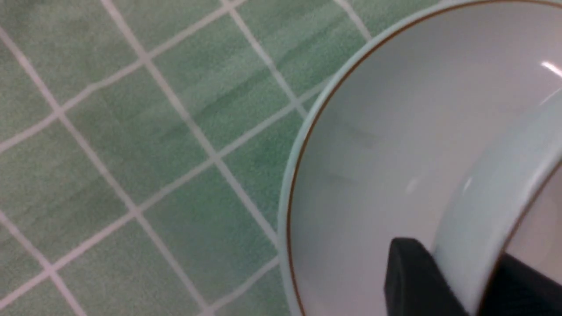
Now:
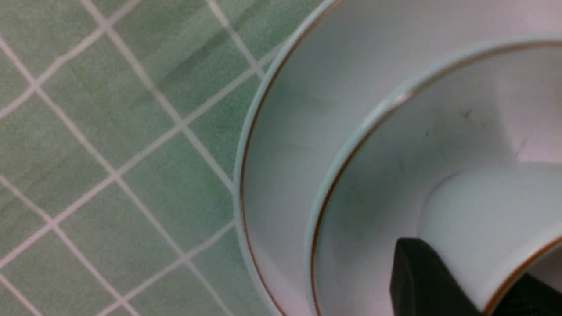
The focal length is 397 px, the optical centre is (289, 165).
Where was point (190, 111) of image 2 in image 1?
[225, 144]
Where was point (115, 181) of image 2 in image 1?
[134, 219]
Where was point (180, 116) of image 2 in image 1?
[215, 148]
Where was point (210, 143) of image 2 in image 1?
[243, 178]
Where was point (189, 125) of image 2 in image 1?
[223, 158]
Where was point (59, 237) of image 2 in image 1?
[57, 287]
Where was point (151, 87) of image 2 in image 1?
[186, 119]
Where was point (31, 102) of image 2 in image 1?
[51, 129]
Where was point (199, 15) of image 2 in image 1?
[242, 54]
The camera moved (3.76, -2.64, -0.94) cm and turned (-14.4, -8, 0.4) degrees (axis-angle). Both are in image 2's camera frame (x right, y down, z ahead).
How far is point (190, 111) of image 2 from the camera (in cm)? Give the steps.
Same point in image 1: (225, 144)
Lens distortion: small
With the camera's turn undone = (225, 144) rotated by (14.4, 8, -0.4) degrees = (279, 41)
Disparity in x = 279 - 190 = 89 px
Pixels from centre = 279 - 289 = -10 px
Depth = (focal length * move right - pixels from centre * move ahead) / disparity = (397 * 3.76 - (-10) * (-0.94)) / 89 = (1492.72 - 9.4) / 89 = 1483.32 / 89 = 16.7 cm
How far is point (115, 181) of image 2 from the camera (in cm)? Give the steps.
Same point in image 1: (134, 219)
Lens distortion: small
With the camera's turn undone = (134, 219) rotated by (14.4, 8, -0.4) degrees = (196, 119)
Disparity in x = 196 - 115 = 81 px
Pixels from centre = 196 - 289 = -93 px
Depth = (focal length * move right - pixels from centre * move ahead) / disparity = (397 * 3.76 - (-93) * (-0.94)) / 81 = (1492.72 - 87.42) / 81 = 1405.3 / 81 = 17.3 cm
